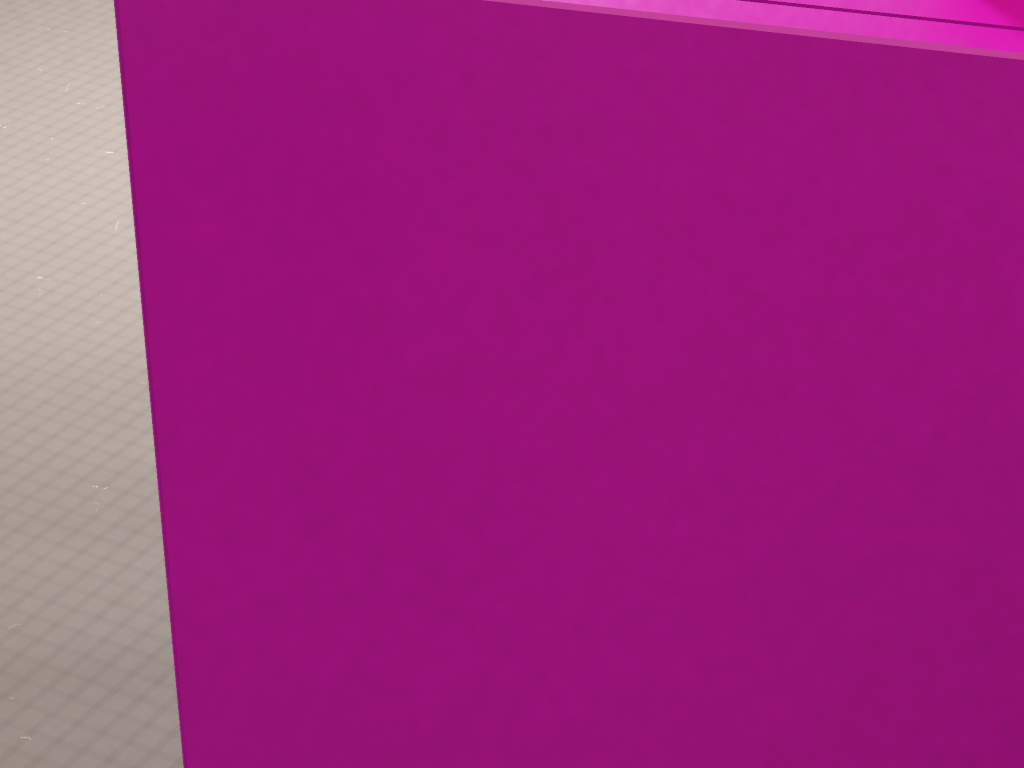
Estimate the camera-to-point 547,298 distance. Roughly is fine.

46 centimetres.

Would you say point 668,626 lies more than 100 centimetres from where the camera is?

No.

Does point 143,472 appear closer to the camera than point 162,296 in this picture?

No.

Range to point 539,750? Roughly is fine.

52 centimetres.

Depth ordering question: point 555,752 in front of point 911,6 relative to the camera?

No.

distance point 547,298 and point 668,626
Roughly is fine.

8 centimetres.

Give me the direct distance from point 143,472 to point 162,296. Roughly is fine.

73 centimetres.

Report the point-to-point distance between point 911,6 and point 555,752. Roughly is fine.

20 centimetres.

